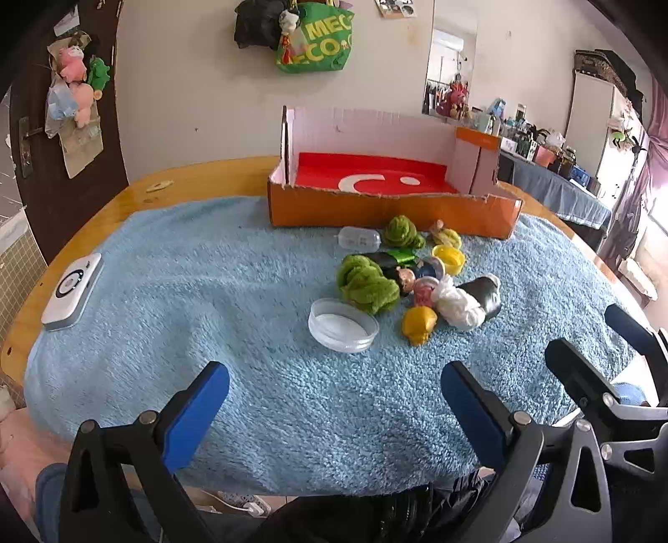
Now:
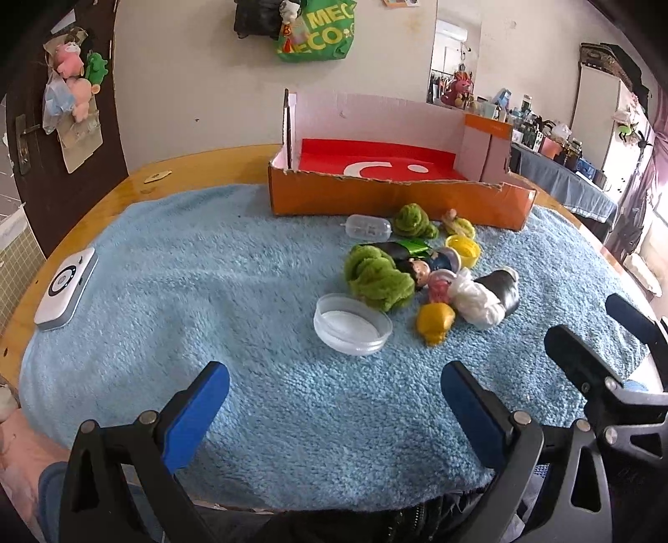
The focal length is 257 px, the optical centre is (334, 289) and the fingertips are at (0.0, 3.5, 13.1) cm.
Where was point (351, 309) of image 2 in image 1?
[343, 312]
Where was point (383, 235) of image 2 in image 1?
[373, 246]
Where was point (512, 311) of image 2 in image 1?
[494, 314]
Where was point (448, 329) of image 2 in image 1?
[430, 330]
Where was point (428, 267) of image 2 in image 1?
[413, 274]
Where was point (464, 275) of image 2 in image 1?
[446, 281]
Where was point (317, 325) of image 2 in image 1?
[312, 326]
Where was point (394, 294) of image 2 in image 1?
[381, 299]
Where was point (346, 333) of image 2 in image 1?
[338, 333]
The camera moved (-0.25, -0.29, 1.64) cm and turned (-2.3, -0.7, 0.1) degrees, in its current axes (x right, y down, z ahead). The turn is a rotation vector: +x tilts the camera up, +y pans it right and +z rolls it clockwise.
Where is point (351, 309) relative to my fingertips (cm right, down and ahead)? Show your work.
In image 1: (343, 312)
Lens distortion: small
Without the rotation = (343, 312) rotated by (2.3, 0.7, -0.1) degrees = (346, 302)
Disparity in y = 302 - 309 = -7 px, too small to triangulate
Depth by eye ~ 14.8 cm
Right of the camera = (x - centre x) * depth / focal length = (351 - 334) * 14.8 / 257 = 1.0 cm
Down from the camera = (y - centre y) * depth / focal length = (309 - 289) * 14.8 / 257 = 1.2 cm
Offset = (right, down, depth) - fingertips = (1.0, 1.2, 14.8) - (0.0, 3.5, 13.1) = (1.0, -2.3, 1.7) cm
If I closed now, would that point be between the fingertips? no
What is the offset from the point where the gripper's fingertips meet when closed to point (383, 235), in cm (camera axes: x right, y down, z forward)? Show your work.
In image 1: (373, 246)
Lens distortion: small
Without the rotation = (373, 246) rotated by (2.3, 0.7, -0.1) degrees = (376, 235)
Disparity in x = 376 - 383 = -7 px, too small to triangulate
Depth by eye ~ 18.4 cm
Right of the camera ~ 3.6 cm
Down from the camera ~ -4.0 cm
Offset = (right, down, depth) - fingertips = (3.6, -4.0, 18.4) - (0.0, 3.5, 13.1) = (3.6, -7.5, 5.3) cm
If I closed now, would that point be between the fingertips? no
